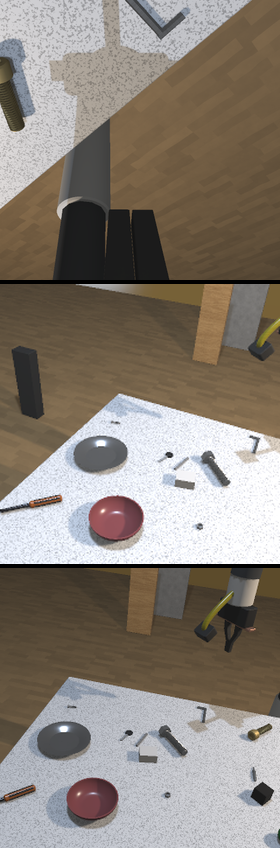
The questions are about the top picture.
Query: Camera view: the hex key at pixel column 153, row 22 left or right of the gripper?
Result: right
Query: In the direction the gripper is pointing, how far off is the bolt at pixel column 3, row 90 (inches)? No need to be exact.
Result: 9 in
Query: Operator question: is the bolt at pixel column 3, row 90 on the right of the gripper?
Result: no
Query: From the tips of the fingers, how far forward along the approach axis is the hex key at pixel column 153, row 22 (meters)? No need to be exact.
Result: 0.23 m
